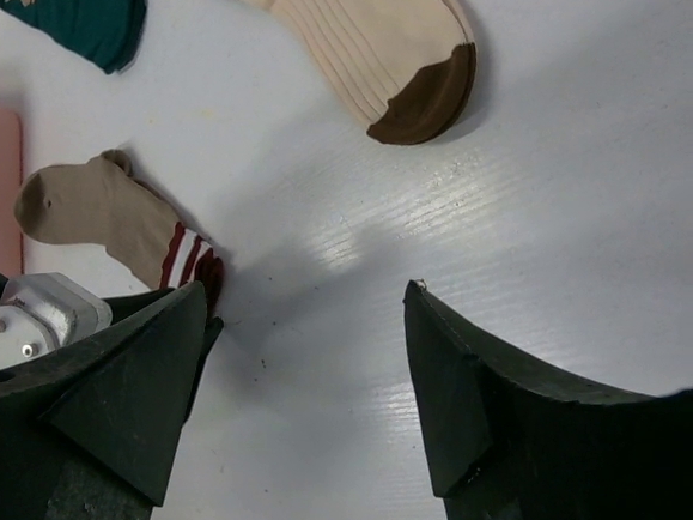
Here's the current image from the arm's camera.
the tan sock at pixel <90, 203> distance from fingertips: 37.6 cm
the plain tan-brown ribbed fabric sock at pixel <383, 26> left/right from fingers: right by 3.9 cm
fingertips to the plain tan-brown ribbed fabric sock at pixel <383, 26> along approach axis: 17.2 cm
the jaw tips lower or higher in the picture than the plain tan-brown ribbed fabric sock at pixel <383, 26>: lower
